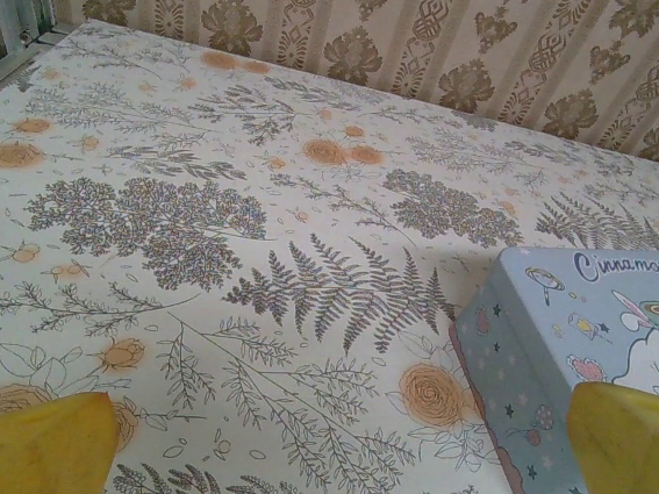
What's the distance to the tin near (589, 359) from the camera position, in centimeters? 21.5
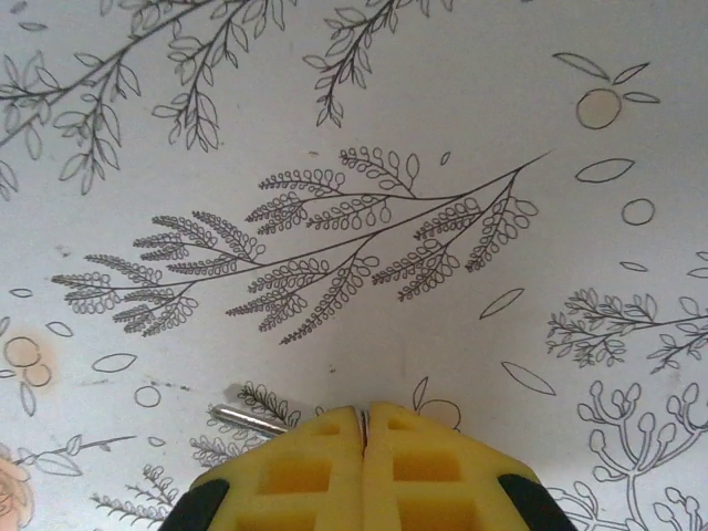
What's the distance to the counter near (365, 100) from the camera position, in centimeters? 8.8
